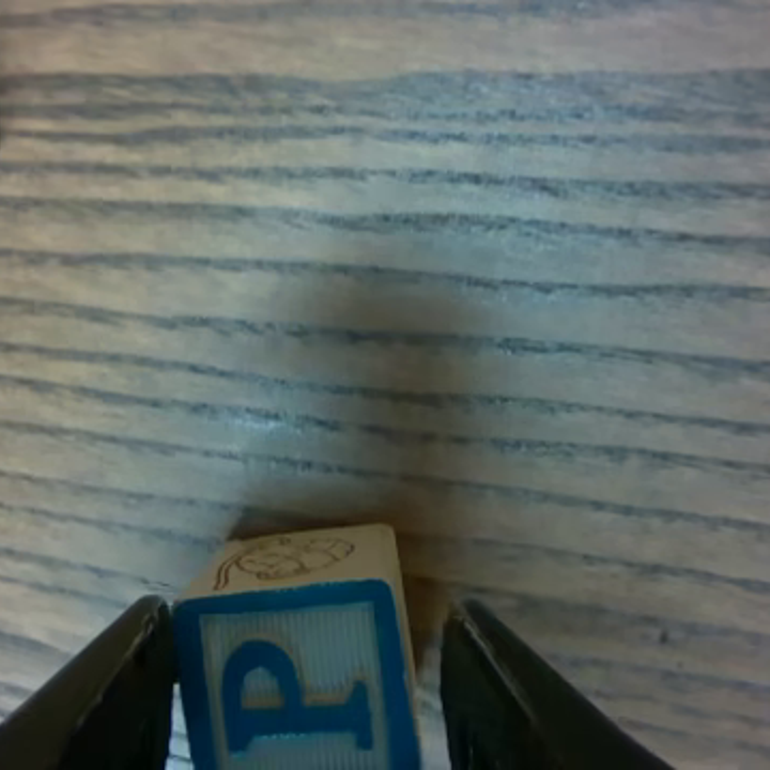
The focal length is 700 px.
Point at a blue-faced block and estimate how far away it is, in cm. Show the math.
Location: (294, 638)
Opposite edges: (180, 667), (406, 645)
Span in the image = sqrt((406 - 180)^2 + (667 - 645)^2) = 227 px
Physical span ≈ 2.8 cm
Distance = focal length * physical span / span in the image = 700 * 2.8 / 227 = 8.6 cm
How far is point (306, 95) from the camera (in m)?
0.115
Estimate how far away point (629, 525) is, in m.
0.111
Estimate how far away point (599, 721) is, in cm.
6.1
